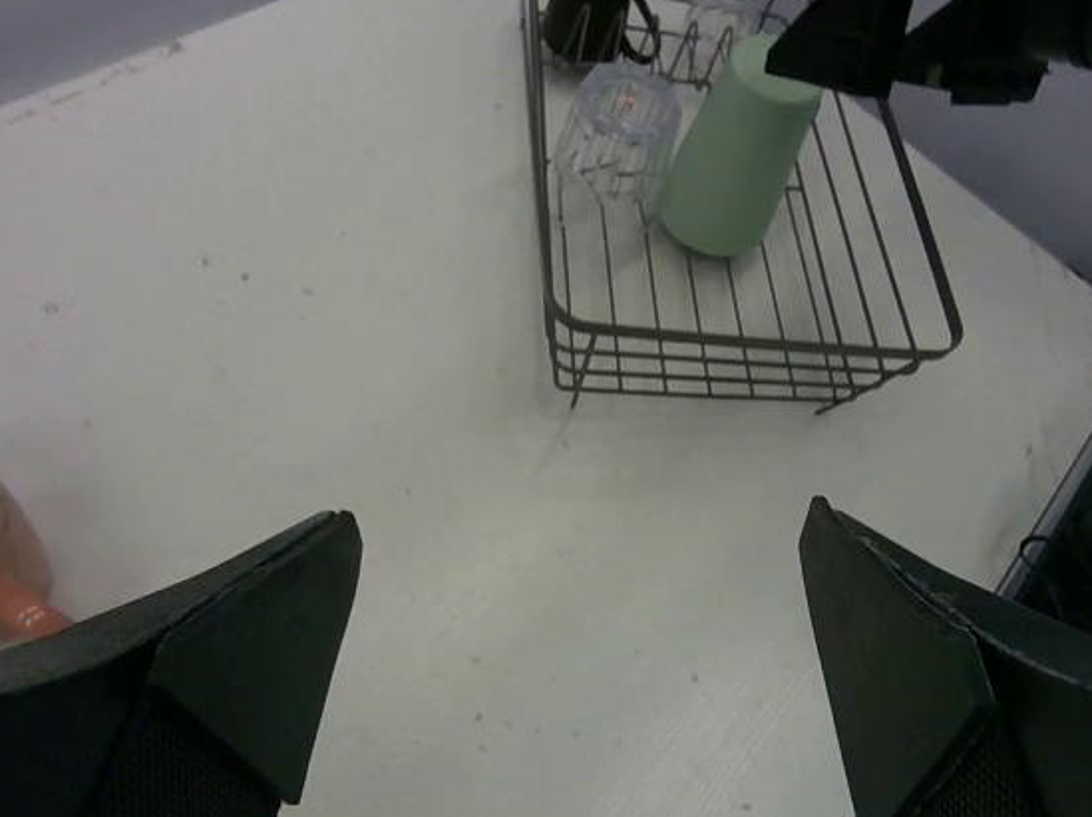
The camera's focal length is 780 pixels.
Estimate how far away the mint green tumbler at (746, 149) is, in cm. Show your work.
Actual span ≈ 7.1 cm
Edges: (692, 124), (791, 170)
Span in pixels = √((791 - 692)² + (170 - 124)²) = 109 px
Distance = focal length × actual span / span in pixels = 780 × 7.1 / 109 = 50.8 cm
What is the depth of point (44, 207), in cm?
48.5
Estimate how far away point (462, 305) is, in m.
0.521
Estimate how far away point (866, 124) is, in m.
0.707
